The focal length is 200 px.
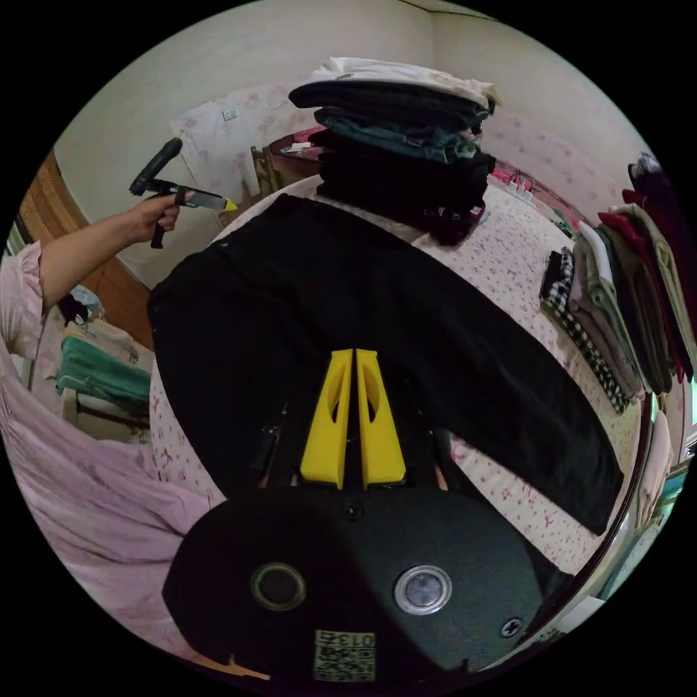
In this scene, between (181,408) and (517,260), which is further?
(517,260)

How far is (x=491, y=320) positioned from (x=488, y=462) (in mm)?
201

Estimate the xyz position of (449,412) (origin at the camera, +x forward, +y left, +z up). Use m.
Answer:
(0.223, -0.121, -0.071)

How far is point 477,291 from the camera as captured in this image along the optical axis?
0.290m

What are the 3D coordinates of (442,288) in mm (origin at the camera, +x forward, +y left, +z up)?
(289, -145, 102)

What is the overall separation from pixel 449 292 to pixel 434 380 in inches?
5.77

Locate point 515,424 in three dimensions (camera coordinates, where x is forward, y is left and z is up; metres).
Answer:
(0.204, -0.216, -0.092)

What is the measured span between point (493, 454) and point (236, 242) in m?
0.565

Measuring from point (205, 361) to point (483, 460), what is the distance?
1.300ft

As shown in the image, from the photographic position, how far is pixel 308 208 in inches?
14.80

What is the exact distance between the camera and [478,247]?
13.78 inches

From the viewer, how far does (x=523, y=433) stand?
0.197m

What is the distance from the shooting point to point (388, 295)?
28.2 centimetres

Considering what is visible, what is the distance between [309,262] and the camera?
0.315m

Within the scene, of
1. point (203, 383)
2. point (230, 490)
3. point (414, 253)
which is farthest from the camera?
point (414, 253)

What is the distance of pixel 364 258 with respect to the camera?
12.50 inches

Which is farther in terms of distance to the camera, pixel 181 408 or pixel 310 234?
pixel 310 234

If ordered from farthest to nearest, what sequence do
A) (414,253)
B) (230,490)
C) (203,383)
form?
1. (414,253)
2. (203,383)
3. (230,490)

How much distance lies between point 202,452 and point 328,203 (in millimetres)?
555

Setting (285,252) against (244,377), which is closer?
(244,377)

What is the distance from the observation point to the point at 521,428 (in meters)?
0.199

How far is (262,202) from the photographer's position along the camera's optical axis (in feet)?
1.484

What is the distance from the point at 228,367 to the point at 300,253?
0.223 meters
